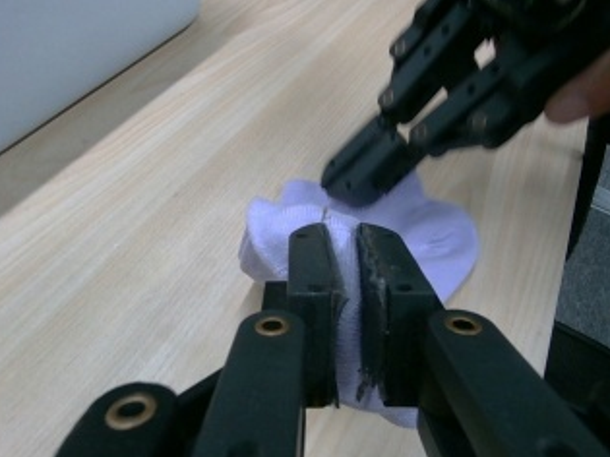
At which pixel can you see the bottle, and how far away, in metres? not in the image
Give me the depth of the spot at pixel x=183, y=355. 0.166 m
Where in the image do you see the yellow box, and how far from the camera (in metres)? yellow box not found
